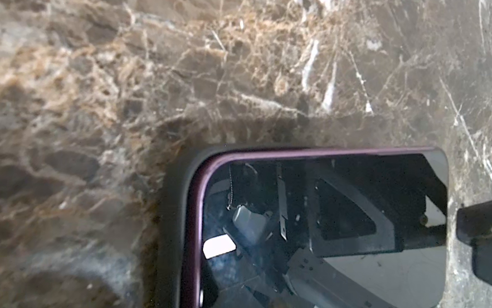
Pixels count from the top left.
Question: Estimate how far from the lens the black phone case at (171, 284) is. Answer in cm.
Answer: 10.2 cm.

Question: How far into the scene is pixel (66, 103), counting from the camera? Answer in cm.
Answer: 8.8 cm.

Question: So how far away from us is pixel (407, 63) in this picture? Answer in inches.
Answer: 9.0 in.

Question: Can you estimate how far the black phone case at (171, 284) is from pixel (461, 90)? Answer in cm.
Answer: 26.5 cm.

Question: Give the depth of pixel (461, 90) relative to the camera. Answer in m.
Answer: 0.288 m.

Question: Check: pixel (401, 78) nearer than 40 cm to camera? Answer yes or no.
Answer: Yes.

